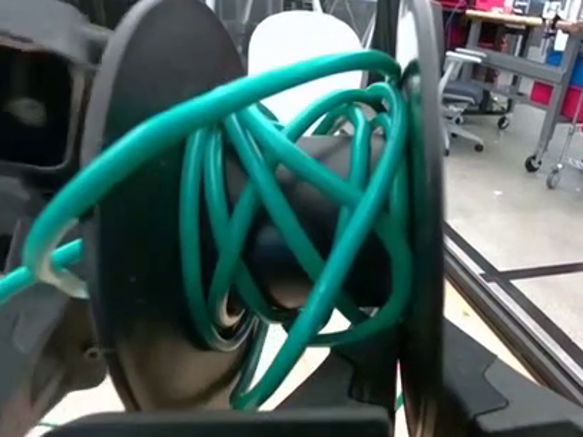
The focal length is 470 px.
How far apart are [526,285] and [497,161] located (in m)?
1.701

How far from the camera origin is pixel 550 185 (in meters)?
2.895

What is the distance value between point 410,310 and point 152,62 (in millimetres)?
69

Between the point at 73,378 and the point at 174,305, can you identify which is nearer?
the point at 174,305

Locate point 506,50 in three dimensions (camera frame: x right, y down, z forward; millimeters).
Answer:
(1700, -1331, 3499)

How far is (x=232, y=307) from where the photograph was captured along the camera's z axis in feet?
0.371

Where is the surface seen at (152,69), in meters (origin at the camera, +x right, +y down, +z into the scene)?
(-0.027, -0.029, 0.097)

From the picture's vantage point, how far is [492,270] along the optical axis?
195.9 cm

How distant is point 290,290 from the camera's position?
0.107 meters

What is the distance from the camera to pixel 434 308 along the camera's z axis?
70 mm

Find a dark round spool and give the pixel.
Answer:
[268,218]

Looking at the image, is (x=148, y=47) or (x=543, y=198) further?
(x=543, y=198)

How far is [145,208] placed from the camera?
94 mm

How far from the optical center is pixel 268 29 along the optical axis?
1628 millimetres

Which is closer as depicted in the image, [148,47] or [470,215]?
[148,47]

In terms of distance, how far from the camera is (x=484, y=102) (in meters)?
3.857

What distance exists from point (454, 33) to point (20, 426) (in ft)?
13.783

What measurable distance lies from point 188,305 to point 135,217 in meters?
0.025
